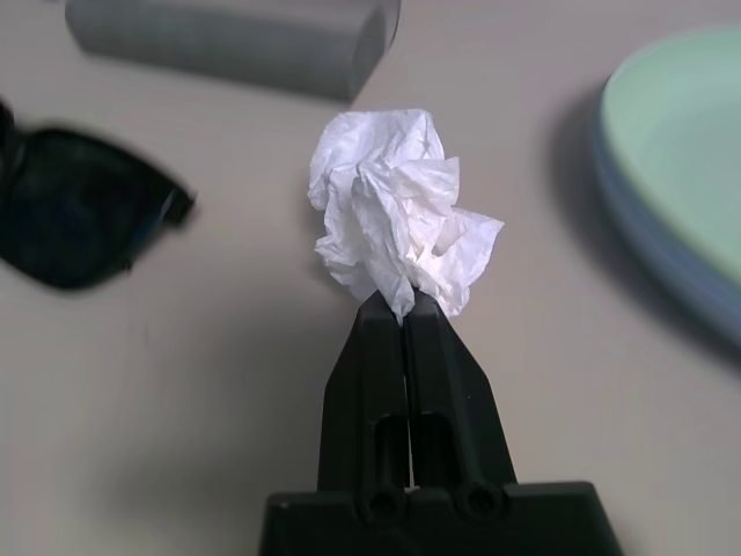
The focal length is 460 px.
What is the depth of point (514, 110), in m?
0.220
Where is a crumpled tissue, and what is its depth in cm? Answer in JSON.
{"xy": [396, 209], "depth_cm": 11.4}
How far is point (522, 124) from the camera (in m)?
0.213
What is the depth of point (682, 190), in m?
0.179
